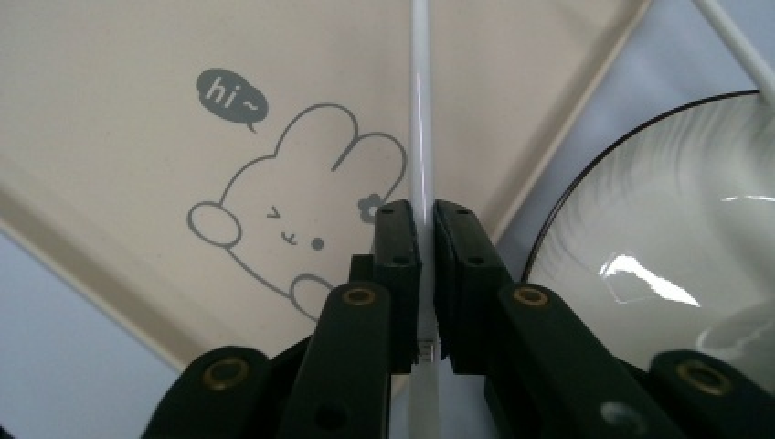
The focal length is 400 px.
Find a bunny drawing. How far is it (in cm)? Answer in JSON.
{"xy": [302, 209], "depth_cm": 14.7}
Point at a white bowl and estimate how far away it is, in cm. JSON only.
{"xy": [660, 209], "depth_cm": 14.2}
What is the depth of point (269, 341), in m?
0.138
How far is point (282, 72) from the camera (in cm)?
15.7
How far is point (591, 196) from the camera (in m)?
0.125
